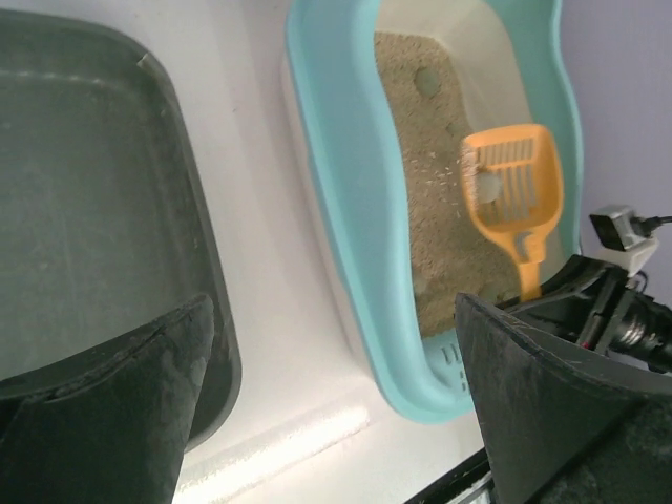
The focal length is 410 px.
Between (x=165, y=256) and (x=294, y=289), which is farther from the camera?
(x=294, y=289)

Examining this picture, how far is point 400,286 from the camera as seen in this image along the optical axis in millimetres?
355

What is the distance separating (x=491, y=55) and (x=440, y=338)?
1.241 ft

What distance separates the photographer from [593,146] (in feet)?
2.40

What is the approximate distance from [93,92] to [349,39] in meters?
0.23

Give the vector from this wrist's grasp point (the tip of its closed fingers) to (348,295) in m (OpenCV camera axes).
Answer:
(0.010, 0.021, 0.231)

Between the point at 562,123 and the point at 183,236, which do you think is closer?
the point at 183,236

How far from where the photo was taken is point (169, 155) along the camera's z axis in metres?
0.37

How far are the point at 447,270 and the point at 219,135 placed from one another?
32.6 cm

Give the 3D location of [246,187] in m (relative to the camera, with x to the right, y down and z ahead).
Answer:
(-0.098, -0.069, 0.429)

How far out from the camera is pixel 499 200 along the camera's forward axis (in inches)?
16.60

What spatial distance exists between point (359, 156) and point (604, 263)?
261 mm

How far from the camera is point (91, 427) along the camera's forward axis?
76 millimetres

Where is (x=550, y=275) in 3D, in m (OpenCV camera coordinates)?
(0.272, 0.029, 0.523)

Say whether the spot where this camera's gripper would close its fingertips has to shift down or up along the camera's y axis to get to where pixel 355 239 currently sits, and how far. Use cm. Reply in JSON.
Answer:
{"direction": "up", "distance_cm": 3.0}

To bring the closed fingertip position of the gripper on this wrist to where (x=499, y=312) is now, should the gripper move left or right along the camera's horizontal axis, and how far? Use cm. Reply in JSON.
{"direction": "right", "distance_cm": 5.0}

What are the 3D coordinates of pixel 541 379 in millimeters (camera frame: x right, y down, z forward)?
(43, 27, 87)

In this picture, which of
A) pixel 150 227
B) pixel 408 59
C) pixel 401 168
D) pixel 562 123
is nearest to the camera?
pixel 401 168

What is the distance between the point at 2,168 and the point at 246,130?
0.21 metres

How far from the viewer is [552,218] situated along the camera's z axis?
1.308 ft

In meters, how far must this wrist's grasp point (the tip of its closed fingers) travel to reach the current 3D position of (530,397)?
0.07

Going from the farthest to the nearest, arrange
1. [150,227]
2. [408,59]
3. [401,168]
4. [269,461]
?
[408,59]
[269,461]
[150,227]
[401,168]

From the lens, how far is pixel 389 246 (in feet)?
1.13

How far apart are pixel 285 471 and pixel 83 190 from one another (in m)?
0.34

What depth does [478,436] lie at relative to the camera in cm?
56.0

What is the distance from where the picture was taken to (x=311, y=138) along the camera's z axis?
366 mm

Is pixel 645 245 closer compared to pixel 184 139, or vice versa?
pixel 184 139
